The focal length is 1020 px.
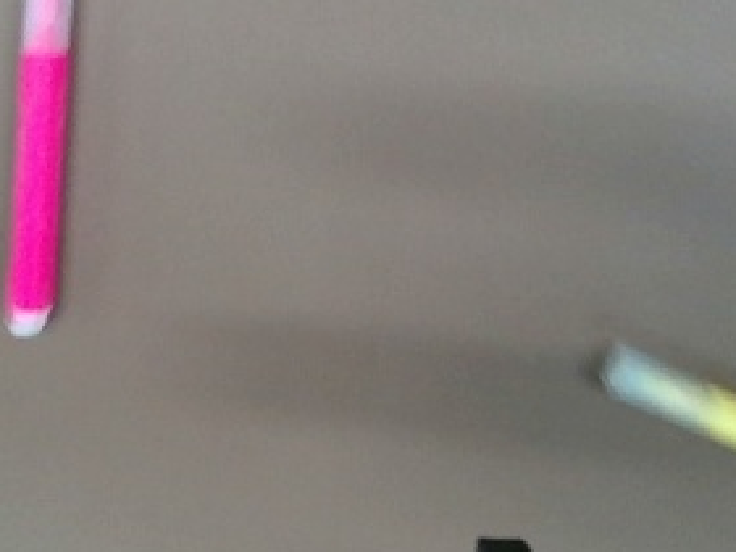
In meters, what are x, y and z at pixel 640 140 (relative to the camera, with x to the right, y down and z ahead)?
(0.090, -0.046, 0.348)

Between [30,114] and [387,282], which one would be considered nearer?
[30,114]

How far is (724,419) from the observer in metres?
0.376

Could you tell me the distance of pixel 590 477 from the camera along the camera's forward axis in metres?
0.389

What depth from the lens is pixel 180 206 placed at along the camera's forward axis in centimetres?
34.6

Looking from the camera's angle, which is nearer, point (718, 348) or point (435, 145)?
point (435, 145)

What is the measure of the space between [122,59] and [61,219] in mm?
60

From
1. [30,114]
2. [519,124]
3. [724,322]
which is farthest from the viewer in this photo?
[724,322]

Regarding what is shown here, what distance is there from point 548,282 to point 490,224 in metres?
0.030

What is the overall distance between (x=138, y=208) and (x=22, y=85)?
5.7 cm

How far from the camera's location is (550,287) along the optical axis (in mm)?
364

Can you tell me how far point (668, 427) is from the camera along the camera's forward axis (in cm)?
38.4

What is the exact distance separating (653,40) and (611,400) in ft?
0.421

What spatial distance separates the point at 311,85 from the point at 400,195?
0.049 m

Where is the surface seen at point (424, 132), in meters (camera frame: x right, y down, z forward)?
(0.018, -0.048, 0.343)

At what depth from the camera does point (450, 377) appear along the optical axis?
37.3 centimetres

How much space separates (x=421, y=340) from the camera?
1.206 ft

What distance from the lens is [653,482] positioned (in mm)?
391

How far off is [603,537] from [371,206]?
0.155 metres

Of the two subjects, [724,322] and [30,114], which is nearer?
[30,114]

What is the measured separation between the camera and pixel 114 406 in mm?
369

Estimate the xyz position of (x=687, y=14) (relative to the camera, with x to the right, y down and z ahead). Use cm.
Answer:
(10.2, -8.5, 33.5)

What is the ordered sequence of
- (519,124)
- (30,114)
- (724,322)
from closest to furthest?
(30,114) → (519,124) → (724,322)
